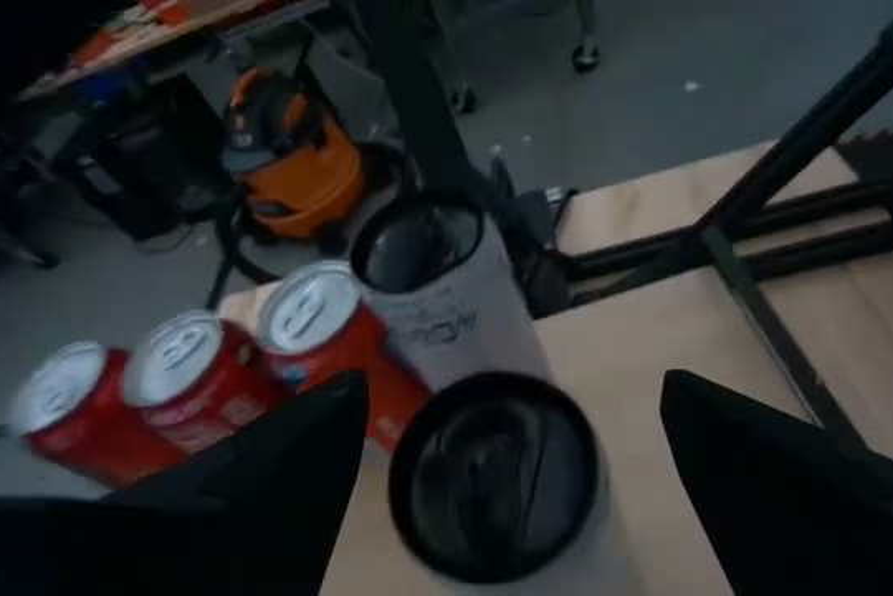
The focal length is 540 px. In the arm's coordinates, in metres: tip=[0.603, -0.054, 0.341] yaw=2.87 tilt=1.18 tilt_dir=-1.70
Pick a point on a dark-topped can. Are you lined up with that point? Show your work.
Dark-topped can: pixel (493, 482)
Where the gripper would land, going straight down: (563, 483)
Offset right in the picture ≈ -0.017 m
Offset up in the picture ≈ 0.001 m
Picture right, in the arm's axes = (cos(yaw), sin(yaw)) = (cos(2.87), sin(2.87)) = (-0.963, 0.268)
Picture up, in the arm's axes = (-sin(yaw), cos(yaw)) = (-0.268, -0.963)
Move = offset right × picture right + offset up × picture up = -0.017 × (-0.963, 0.268) + 0.001 × (-0.268, -0.963) = (0.016, -0.006) m
Goal = tip + move = (0.603, -0.054) + (0.016, -0.006) = (0.619, -0.060) m
Length of the move = √(0.016² + (-0.006)²) = 0.017 m
Lined up (within 0.02 m)? 0.017 < 0.02, so yes
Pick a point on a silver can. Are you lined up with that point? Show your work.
Silver can: pixel (435, 290)
Where the gripper would land, going straight down: (563, 483)
Offset right in the picture ≈ -0.033 m
Offset up in the picture ≈ 0.070 m
Picture right, in the arm's axes = (cos(yaw), sin(yaw)) = (cos(2.87), sin(2.87)) = (-0.963, 0.268)
Picture up, in the arm's axes = (-sin(yaw), cos(yaw)) = (-0.268, -0.963)
Move = offset right × picture right + offset up × picture up = -0.033 × (-0.963, 0.268) + 0.070 × (-0.268, -0.963) = (0.013, -0.076) m
Goal = tip + move = (0.603, -0.054) + (0.013, -0.076) = (0.616, -0.130) m
Length of the move = √(0.013² + (-0.076)²) = 0.077 m
Lined up (within 0.02 m)? 0.077 ≥ 0.02, so no
